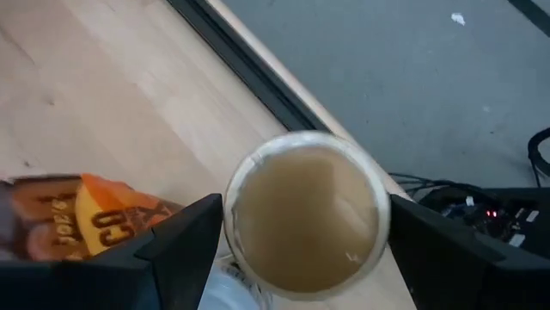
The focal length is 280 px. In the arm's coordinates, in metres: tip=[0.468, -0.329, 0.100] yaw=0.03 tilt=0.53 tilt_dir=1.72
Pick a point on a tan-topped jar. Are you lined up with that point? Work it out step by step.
Tan-topped jar: pixel (306, 219)
Going straight down, the gripper lands at: (303, 204)
Gap right in the image ≈ 0.001 m
Gap up in the image ≈ -0.005 m
Image right, in the arm's axes = (cos(yaw), sin(yaw)) = (cos(0.03), sin(0.03)) = (1.000, 0.030)
Image up, in the arm's axes = (-sin(yaw), cos(yaw)) = (-0.030, 1.000)
Move = gap right * image right + gap up * image up = 0.001 * (1.000, 0.030) + (-0.005) * (-0.030, 1.000) = (0.001, -0.005) m
Goal = tip + move = (0.468, -0.329) + (0.001, -0.005) = (0.469, -0.334) m
Length of the move = sqrt(0.001^2 + (-0.005)^2) = 0.005 m
Lined up (within 0.02 m)? 0.005 < 0.02, so yes
